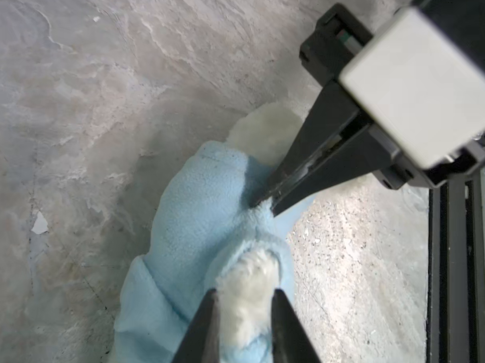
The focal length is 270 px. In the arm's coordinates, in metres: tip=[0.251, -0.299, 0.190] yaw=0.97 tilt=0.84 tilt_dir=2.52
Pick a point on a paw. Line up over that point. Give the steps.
Paw: at (251, 270)
Spot straight below the gripper: (239, 292)
Offset right in the image ~ 0.006 m
Offset up in the image ~ 0.008 m
Image right, in the arm's axes = (cos(yaw), sin(yaw)) = (cos(0.97), sin(0.97)) = (0.565, 0.825)
Image up, in the arm's axes = (-sin(yaw), cos(yaw)) = (-0.825, 0.565)
Move = offset right * image right + offset up * image up = 0.006 * (0.565, 0.825) + 0.008 * (-0.825, 0.565) = (-0.003, 0.009) m
Goal = tip + move = (0.251, -0.299) + (-0.003, 0.009) = (0.248, -0.290) m
Distance to move = sqrt((-0.003)**2 + 0.009**2) = 0.009 m
Lined up already (within 0.02 m)? 0.009 < 0.02, so yes
